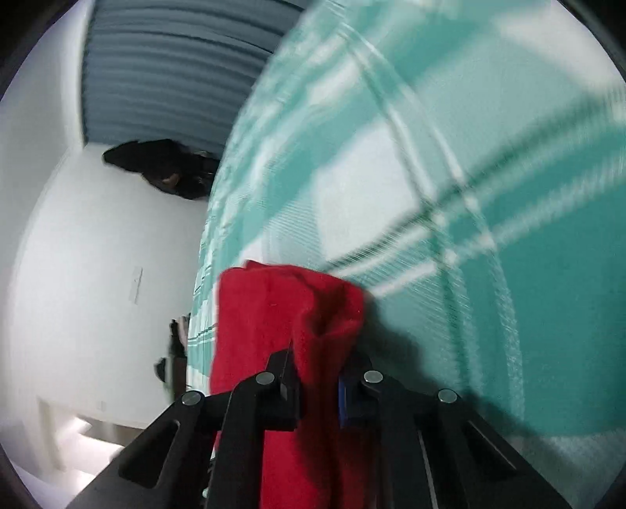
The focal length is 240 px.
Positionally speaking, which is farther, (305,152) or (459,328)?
(305,152)

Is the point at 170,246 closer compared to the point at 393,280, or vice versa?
the point at 393,280

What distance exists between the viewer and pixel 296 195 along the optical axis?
0.634 ft

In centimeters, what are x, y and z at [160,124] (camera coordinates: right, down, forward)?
(-151.7, -140.6, 166.4)

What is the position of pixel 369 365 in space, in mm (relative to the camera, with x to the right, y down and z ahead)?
(20, 36, 84)

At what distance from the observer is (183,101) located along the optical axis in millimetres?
1536

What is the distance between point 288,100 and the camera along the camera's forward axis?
0.30 metres

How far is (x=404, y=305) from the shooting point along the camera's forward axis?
0.09m

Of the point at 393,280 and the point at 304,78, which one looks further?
the point at 304,78

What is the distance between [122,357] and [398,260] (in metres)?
2.30

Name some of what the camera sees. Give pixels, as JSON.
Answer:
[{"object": "white wall", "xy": [98, 254]}, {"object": "blue-grey curtain", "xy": [168, 74]}]

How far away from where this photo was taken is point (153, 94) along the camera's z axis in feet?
4.37

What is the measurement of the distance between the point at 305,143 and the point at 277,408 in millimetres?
210

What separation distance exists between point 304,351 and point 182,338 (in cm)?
190.3

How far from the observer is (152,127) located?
165.6cm

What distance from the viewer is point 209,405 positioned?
0.224ft

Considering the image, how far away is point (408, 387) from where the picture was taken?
0.08m

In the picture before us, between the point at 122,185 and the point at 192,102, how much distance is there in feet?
3.89
